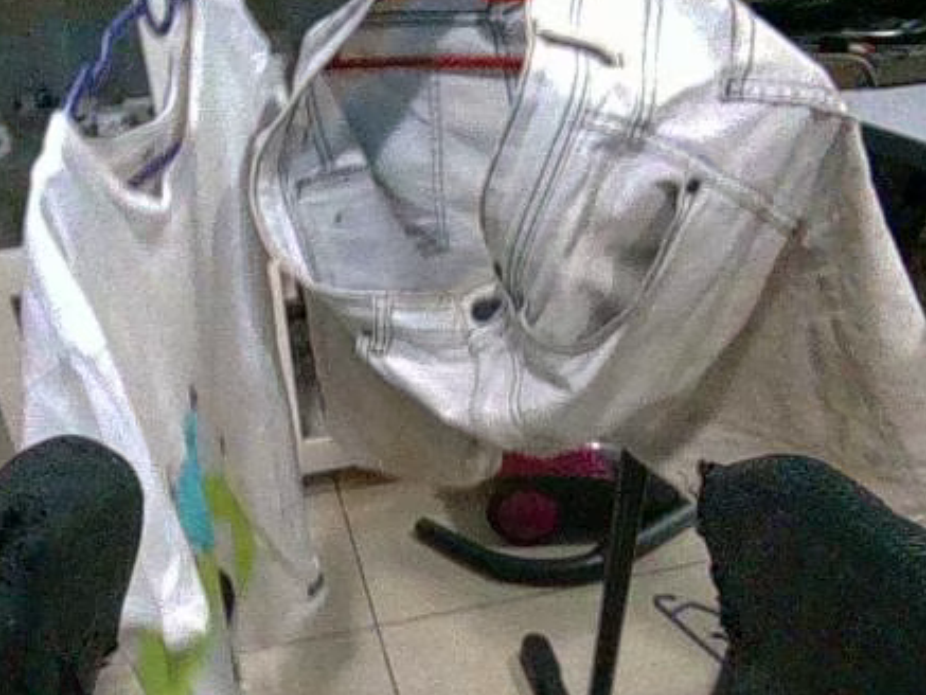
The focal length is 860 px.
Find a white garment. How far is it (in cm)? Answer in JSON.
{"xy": [624, 244], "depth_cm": 47.6}
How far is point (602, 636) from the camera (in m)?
0.820
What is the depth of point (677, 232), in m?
0.467
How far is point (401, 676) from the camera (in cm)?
108.0
